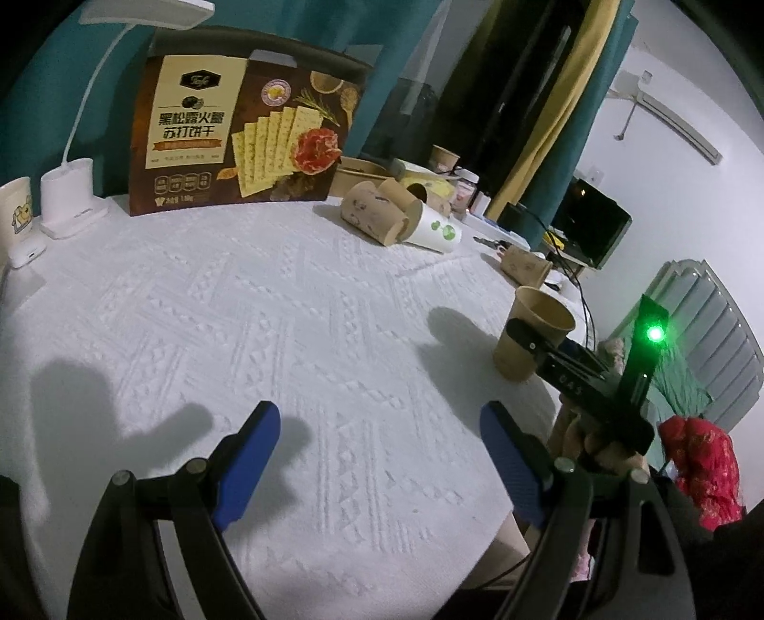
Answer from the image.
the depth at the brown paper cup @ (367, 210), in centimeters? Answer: I'd estimate 38.8cm.
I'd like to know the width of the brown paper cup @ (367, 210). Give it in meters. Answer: I'd put it at 0.059m.
